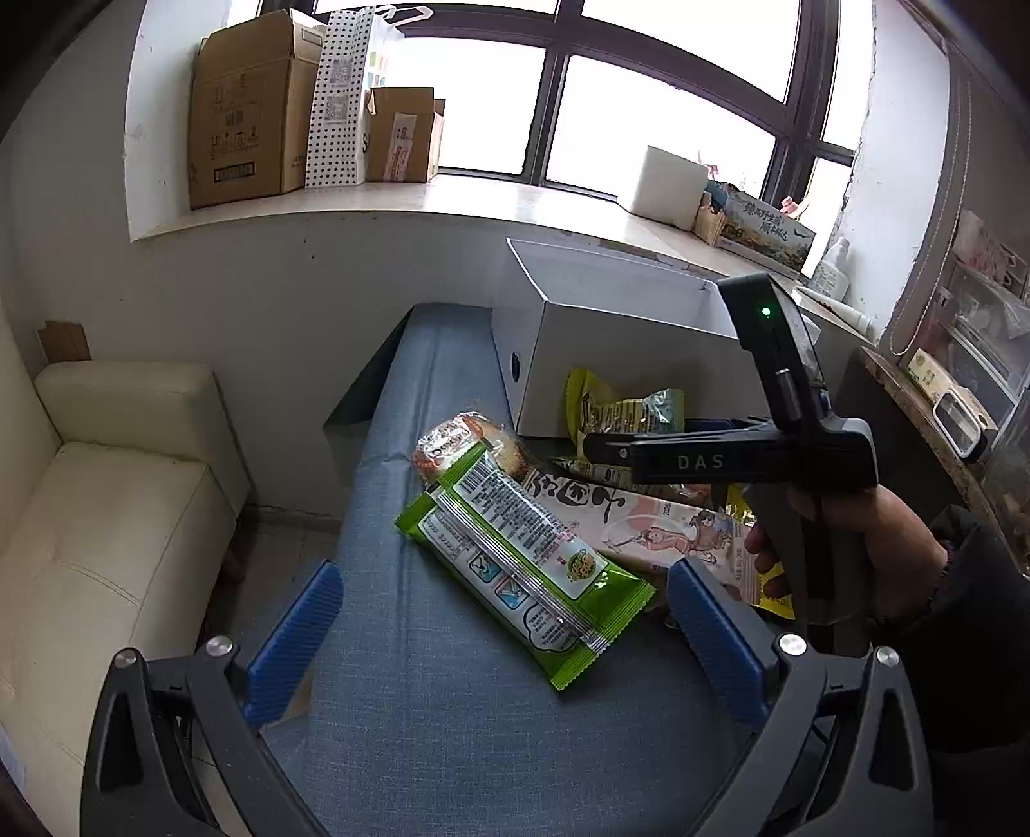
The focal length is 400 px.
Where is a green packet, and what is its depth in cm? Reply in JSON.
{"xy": [545, 585], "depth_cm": 21.5}
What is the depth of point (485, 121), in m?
0.757
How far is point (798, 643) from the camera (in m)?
0.060
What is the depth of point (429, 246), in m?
0.469
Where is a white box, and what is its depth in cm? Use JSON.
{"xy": [663, 190], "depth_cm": 71.4}
